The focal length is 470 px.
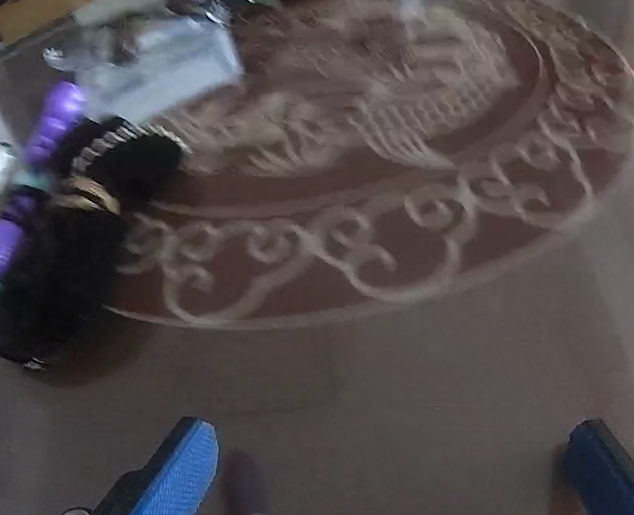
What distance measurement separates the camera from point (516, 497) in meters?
0.098

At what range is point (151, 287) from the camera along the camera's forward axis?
166 millimetres

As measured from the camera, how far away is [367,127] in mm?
199

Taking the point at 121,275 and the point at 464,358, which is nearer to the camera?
the point at 464,358

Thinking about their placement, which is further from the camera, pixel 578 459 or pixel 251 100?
pixel 251 100

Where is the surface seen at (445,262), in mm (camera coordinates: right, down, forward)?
(42, 2, 147)

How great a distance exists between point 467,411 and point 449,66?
18.0 centimetres

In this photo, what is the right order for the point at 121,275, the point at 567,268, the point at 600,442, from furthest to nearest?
the point at 121,275 → the point at 567,268 → the point at 600,442

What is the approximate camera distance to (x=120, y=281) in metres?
0.171

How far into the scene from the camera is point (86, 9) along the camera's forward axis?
1.614 ft

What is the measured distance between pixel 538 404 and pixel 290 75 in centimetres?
20.4

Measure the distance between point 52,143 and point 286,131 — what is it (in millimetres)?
113

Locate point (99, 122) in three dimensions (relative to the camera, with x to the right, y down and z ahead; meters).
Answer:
(-0.098, -0.060, 0.185)

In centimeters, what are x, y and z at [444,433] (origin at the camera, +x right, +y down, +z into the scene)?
(3.3, 4.7, 11.3)

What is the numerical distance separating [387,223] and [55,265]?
4.66 inches

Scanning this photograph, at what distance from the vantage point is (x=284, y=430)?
0.123 metres

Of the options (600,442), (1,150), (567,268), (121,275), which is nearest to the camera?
(600,442)

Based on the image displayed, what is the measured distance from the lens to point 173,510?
0.288 ft

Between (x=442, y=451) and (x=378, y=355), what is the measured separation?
34 mm

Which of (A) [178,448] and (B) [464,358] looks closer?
(A) [178,448]

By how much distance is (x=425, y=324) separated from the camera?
0.443 ft

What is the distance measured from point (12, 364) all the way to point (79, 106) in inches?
4.96

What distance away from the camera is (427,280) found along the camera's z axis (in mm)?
144
